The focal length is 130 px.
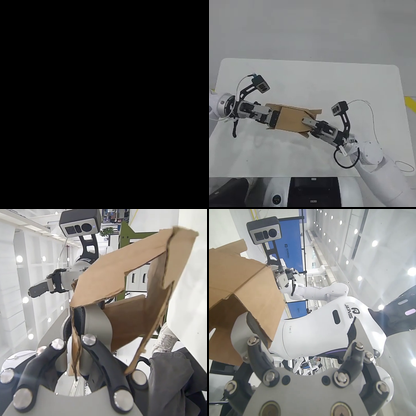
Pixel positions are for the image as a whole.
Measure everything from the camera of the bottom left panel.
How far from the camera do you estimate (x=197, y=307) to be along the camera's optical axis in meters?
0.380

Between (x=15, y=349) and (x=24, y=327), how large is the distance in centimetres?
76.5

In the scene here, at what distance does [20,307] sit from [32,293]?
4.646 metres

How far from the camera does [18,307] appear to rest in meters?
3.979

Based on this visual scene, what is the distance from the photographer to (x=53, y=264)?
213.88 inches

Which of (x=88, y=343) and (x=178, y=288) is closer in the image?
(x=88, y=343)

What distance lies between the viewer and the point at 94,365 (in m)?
0.081

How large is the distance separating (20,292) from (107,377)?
485.6cm

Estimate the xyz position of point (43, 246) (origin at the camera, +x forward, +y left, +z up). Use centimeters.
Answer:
(477.3, 236.4, 262.7)

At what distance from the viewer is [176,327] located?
0.487 metres

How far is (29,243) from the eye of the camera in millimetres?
4149

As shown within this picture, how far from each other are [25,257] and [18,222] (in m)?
1.053

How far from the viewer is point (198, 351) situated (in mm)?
368

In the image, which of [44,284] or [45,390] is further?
[44,284]

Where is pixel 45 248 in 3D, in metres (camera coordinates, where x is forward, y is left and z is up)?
(4.907, 2.317, 2.583)

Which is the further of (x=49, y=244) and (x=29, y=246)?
(x=49, y=244)

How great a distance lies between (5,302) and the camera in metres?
3.542

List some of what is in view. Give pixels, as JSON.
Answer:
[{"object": "carton", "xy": [132, 315]}]
